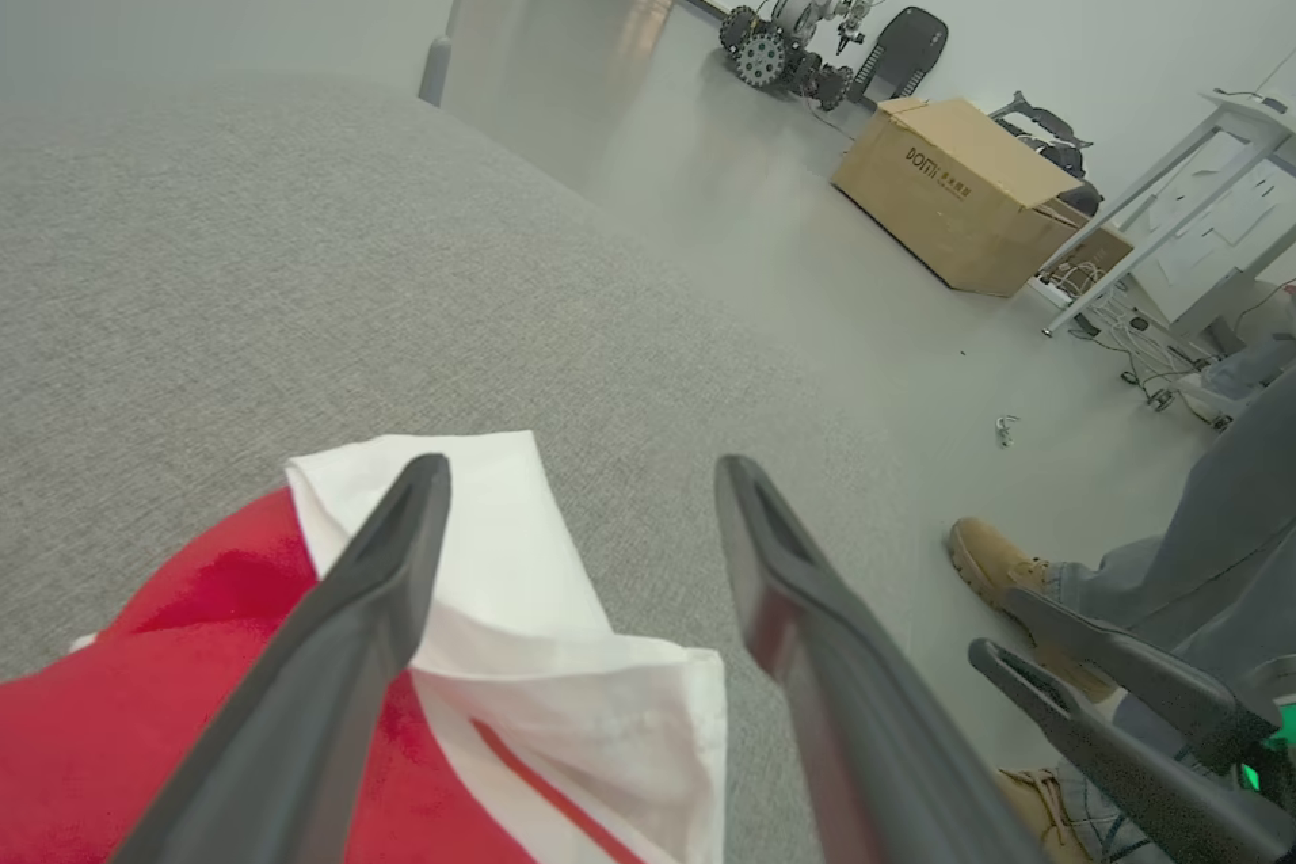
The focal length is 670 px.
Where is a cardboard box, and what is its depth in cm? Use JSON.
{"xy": [955, 189], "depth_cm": 193.5}
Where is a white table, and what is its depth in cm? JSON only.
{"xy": [1293, 148], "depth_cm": 182.6}
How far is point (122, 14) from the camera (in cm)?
58.3
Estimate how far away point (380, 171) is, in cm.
35.3
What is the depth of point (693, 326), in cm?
38.6
